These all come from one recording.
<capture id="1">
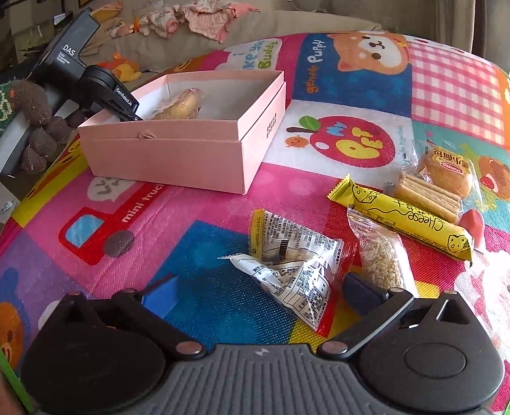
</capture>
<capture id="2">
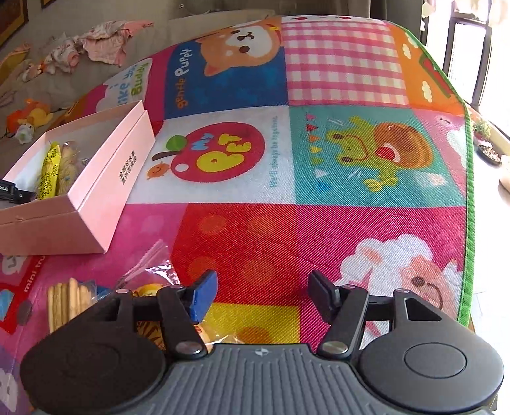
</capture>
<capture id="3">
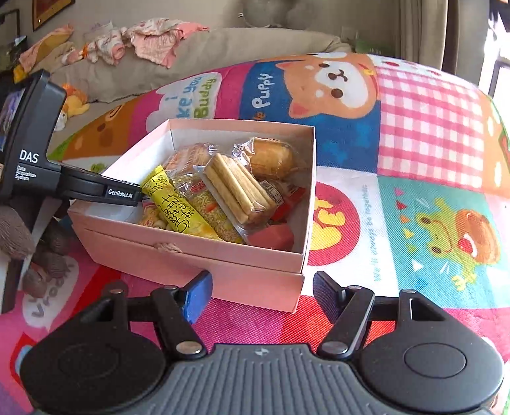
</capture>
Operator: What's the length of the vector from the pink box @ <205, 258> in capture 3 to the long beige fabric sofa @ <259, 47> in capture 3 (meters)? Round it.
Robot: They're about 0.94 metres apart.
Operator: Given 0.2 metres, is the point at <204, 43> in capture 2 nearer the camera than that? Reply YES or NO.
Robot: NO
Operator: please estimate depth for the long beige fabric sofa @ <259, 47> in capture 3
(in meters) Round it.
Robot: About 0.82 metres from the camera.
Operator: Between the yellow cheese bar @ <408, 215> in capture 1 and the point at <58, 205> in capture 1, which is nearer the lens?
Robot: Should be the yellow cheese bar @ <408, 215> in capture 1.
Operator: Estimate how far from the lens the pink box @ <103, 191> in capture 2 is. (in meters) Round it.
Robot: Maybe 0.19 metres.
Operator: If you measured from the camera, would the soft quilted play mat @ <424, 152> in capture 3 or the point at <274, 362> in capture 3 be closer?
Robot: The point at <274, 362> in capture 3, it seems.
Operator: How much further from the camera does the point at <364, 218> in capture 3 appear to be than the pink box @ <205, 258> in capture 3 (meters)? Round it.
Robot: 0.10 metres.
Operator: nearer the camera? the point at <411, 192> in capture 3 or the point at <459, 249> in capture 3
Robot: The point at <459, 249> in capture 3, it seems.
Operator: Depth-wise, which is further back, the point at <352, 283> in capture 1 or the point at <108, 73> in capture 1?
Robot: I'd go with the point at <108, 73> in capture 1.
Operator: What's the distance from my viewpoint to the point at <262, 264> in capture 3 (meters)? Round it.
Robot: That's 0.14 metres.
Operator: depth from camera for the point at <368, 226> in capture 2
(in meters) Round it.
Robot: Close to 0.20 metres.
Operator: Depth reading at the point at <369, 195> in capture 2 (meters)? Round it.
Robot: About 0.22 metres.
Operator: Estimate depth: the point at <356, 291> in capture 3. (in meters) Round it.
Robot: Depth: 0.09 metres.
